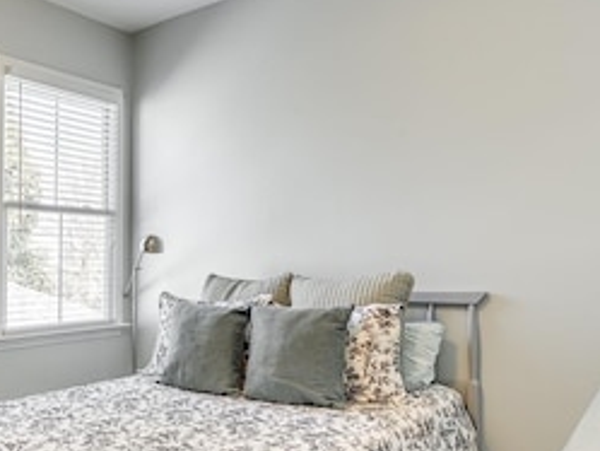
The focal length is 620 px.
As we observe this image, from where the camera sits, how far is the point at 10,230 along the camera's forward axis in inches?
128

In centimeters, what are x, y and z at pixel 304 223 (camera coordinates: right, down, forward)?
(-2, -1, 348)

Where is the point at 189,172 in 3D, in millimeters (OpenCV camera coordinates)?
(-725, -330, 3878)

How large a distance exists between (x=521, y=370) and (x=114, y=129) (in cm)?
269

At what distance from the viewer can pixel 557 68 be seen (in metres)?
2.98

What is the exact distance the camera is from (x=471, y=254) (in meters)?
3.09

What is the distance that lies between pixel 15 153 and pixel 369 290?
2058 millimetres

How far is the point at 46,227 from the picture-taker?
11.5 feet

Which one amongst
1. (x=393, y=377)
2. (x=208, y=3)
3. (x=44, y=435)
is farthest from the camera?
(x=208, y=3)

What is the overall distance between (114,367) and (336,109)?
83.9 inches

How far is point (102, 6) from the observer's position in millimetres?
3709

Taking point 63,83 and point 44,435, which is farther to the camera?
point 63,83

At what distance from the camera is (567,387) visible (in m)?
2.89

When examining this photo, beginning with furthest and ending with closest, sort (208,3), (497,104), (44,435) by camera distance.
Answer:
1. (208,3)
2. (497,104)
3. (44,435)

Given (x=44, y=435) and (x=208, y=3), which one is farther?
(x=208, y=3)

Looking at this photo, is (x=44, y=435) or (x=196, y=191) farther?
(x=196, y=191)

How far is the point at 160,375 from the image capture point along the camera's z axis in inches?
108

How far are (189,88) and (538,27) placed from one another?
1.88 metres

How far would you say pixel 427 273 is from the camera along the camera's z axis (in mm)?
3166

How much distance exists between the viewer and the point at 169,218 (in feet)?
12.9

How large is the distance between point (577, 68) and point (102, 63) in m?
2.58

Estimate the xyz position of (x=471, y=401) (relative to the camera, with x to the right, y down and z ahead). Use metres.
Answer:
(0.71, 0.80, 3.01)

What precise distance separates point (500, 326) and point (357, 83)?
1.35m
